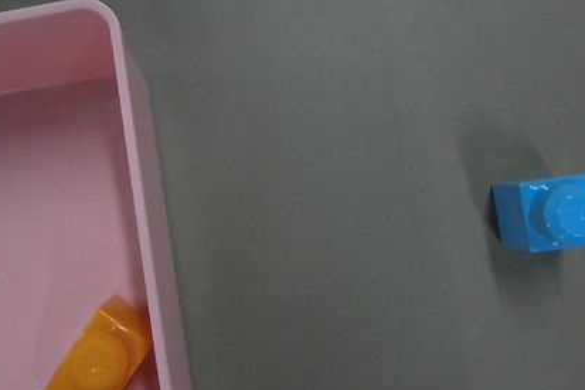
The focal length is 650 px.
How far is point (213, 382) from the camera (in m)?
0.335
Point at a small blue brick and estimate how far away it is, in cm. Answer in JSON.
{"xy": [547, 214], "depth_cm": 27.8}
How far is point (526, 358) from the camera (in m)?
0.324
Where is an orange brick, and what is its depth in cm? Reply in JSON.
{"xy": [109, 349], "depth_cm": 28.3}
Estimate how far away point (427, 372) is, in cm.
32.7
